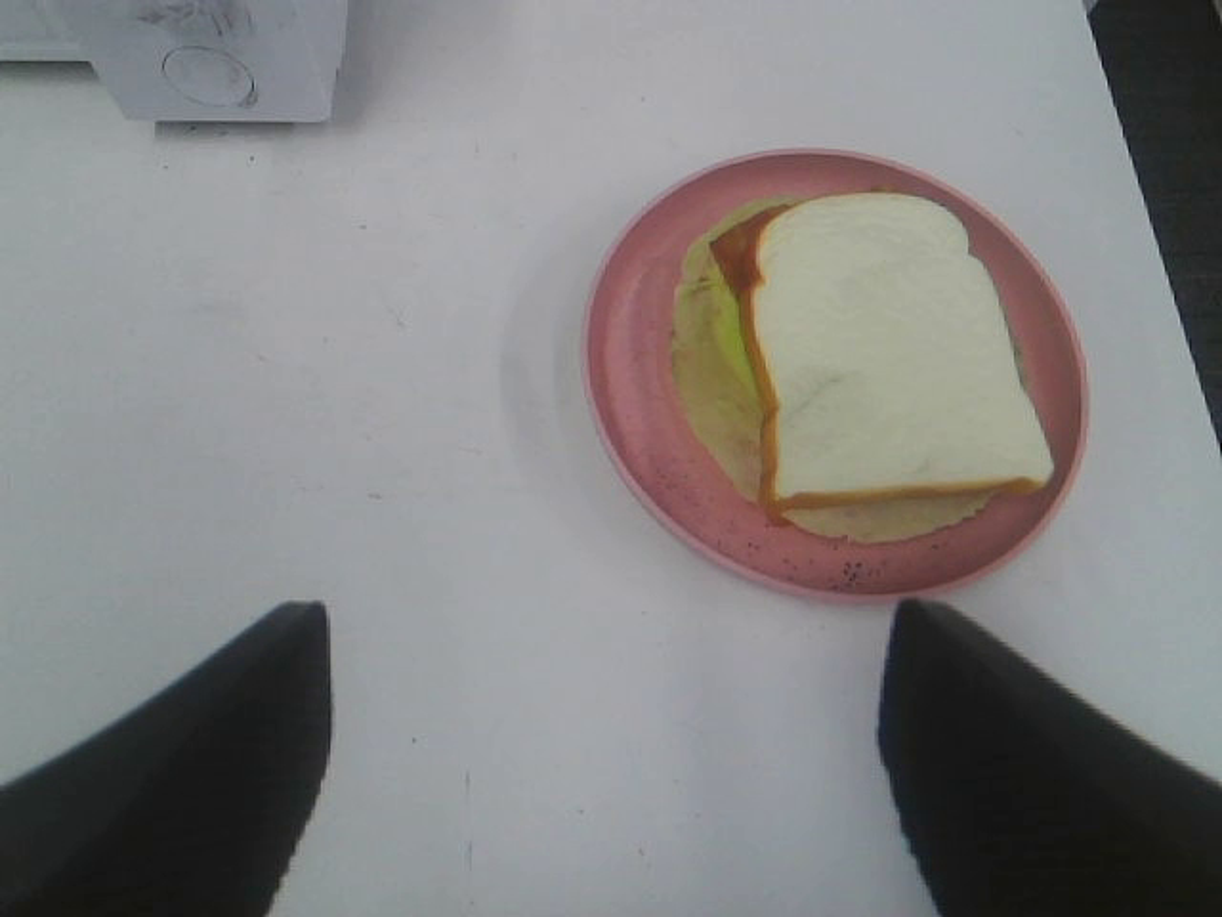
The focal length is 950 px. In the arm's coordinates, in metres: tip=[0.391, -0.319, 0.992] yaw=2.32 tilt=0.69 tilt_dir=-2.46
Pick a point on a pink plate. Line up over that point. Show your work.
Pink plate: pixel (663, 463)
Going straight down, the gripper lands at: (560, 715)
Gap right in the picture ~ 0.042 m
Gap up in the picture ~ 0.101 m
Picture right, in the arm's axes = (cos(yaw), sin(yaw)) = (cos(2.32), sin(2.32)) = (-0.681, 0.732)
Picture up, in the arm's axes = (-sin(yaw), cos(yaw)) = (-0.732, -0.681)
Move = gap right * picture right + gap up * picture up = 0.042 * (-0.681, 0.732) + 0.101 * (-0.732, -0.681) = (-0.103, -0.038) m
New position = tip + move = (0.391, -0.319) + (-0.103, -0.038) = (0.288, -0.357) m
Length of the move = sqrt((-0.103)**2 + (-0.038)**2) = 0.110 m
Already lined up (within 0.02 m)? 0.110 >= 0.02, so no
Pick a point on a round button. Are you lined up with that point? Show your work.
Round button: pixel (205, 75)
Going straight down, the gripper lands at: (560, 715)
Gap right in the picture ~ -0.154 m
Gap up in the picture ~ 0.260 m
Picture right, in the arm's axes = (cos(yaw), sin(yaw)) = (cos(2.32), sin(2.32)) = (-0.681, 0.732)
Picture up, in the arm's axes = (-sin(yaw), cos(yaw)) = (-0.732, -0.681)
Move = gap right * picture right + gap up * picture up = -0.154 * (-0.681, 0.732) + 0.260 * (-0.732, -0.681) = (-0.085, -0.290) m
New position = tip + move = (0.391, -0.319) + (-0.085, -0.290) = (0.306, -0.609) m
Length of the move = sqrt((-0.085)**2 + (-0.290)**2) = 0.302 m
Lined up (within 0.02 m)? 0.302 >= 0.02, so no
